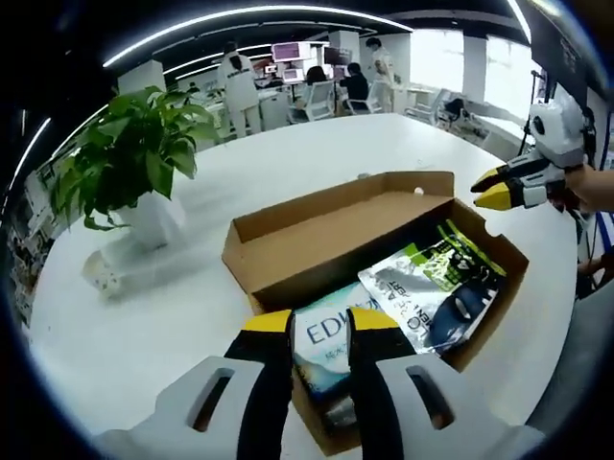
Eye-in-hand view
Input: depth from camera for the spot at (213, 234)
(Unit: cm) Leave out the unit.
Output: 35.3
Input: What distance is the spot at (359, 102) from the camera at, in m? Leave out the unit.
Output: 2.649
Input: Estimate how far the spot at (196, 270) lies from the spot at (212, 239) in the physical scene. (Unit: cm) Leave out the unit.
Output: 7.3
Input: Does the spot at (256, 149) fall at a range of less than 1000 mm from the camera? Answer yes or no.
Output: Yes.
